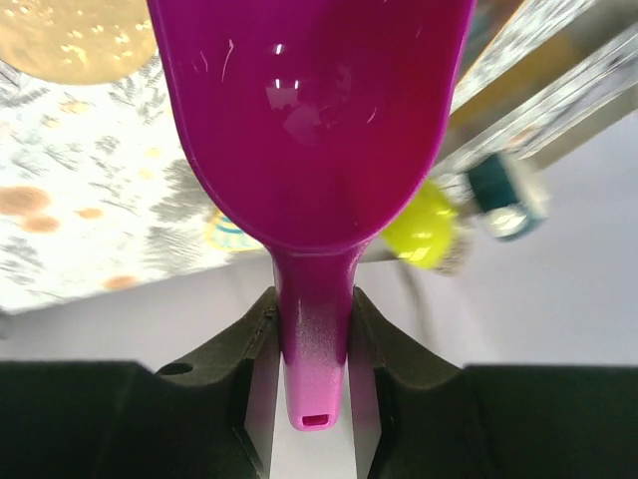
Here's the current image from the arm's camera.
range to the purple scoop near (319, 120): 8.3 cm
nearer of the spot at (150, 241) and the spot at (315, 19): The spot at (315, 19)
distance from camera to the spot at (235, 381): 6.2 cm
